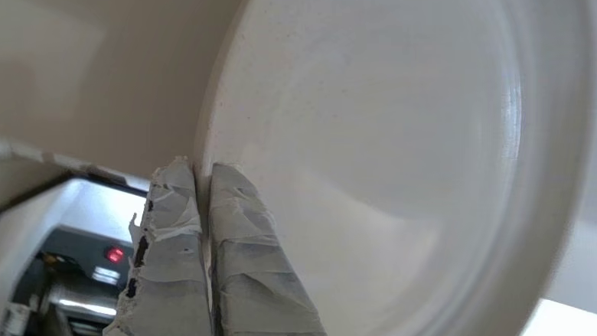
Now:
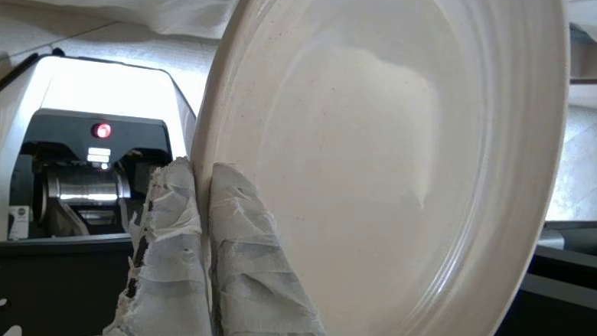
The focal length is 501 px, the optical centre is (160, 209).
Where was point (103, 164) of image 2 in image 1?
[109, 284]
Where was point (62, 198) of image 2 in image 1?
[62, 304]
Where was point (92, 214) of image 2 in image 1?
[84, 328]
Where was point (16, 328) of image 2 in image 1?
out of view
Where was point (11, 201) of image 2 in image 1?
[13, 299]
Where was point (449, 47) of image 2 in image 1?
out of view
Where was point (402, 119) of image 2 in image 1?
out of view
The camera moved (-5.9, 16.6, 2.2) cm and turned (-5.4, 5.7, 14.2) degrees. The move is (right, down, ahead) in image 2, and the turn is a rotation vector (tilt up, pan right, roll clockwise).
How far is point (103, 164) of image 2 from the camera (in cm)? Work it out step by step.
Same point in image 1: (109, 284)
Lens distortion: small
Corrected for the turn = (109, 284) rotated by (5.4, -5.7, -14.2) degrees = (74, 254)
Shift in y = 254 - 164 = 90 px
Pixels from centre = 254 - 209 = 45 px
Depth = (focal length * move down - pixels from centre * move ahead) / shift = (501 * 16.6 - 45 * 2.2) / 90 = (8316.6 - 99) / 90 = 8217.6 / 90 = 91.3 cm
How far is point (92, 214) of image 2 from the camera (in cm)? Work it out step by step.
Same point in image 1: (84, 328)
Lens distortion: small
Corrected for the turn = (84, 328) rotated by (5.4, -5.7, -14.2) degrees = (61, 302)
Shift in y = 302 - 214 = 88 px
Pixels from centre = 302 - 209 = 93 px
Depth = (focal length * move down - pixels from centre * move ahead) / shift = (501 * 16.6 - 93 * 2.2) / 88 = (8316.6 - 204.6) / 88 = 8112 / 88 = 92.2 cm
